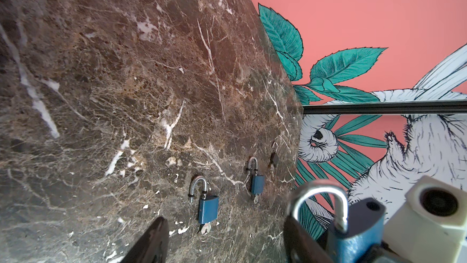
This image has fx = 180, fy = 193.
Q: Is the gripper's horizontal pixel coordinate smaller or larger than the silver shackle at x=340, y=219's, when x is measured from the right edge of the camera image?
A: larger
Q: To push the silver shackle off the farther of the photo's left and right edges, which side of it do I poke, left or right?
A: right
